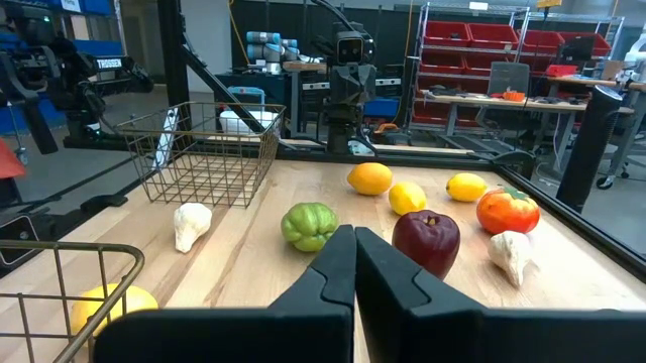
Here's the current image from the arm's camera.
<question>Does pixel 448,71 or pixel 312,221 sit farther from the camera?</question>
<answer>pixel 448,71</answer>
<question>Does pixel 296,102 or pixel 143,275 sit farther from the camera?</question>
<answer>pixel 296,102</answer>
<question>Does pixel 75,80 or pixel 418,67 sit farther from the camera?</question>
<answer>pixel 418,67</answer>
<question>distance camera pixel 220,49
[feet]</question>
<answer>13.1</answer>
